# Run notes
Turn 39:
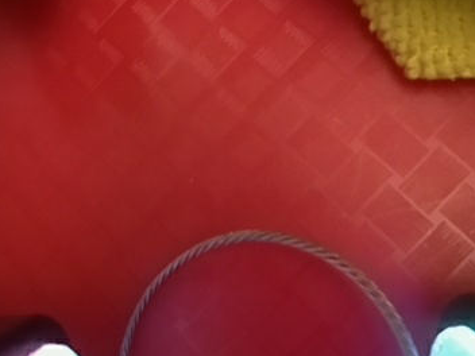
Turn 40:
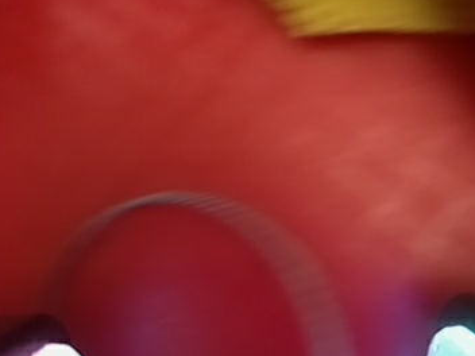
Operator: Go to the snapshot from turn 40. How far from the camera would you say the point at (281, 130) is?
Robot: roughly 81 mm
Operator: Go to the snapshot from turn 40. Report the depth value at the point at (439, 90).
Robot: roughly 78 mm
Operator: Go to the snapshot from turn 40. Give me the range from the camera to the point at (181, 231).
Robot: roughly 84 mm
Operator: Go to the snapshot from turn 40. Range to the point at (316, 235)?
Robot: roughly 80 mm
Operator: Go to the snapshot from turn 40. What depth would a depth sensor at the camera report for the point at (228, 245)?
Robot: roughly 82 mm
